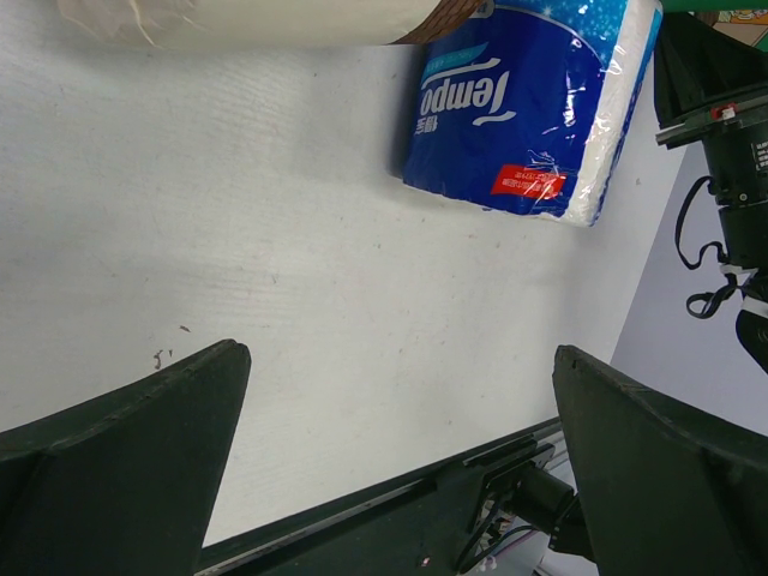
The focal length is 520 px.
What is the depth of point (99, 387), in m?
0.200
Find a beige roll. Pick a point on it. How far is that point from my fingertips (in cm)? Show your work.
Where the fingertips would meet: at (398, 353), depth ≈ 14.9 cm
Beige roll: at (184, 24), depth ≈ 11.2 cm
Forward = object depth − fingertip depth = 11.2 − 14.9 = -3.7 cm
Right of the fingertips ≈ -4.5 cm
Down from the fingertips ≈ -7.6 cm
Distance = √(forward² + right² + down²) = √((-3.7)² + (-4.5)² + (-7.6)²) = 9.6 cm
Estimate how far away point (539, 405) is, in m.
0.612
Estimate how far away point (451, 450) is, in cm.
46.8
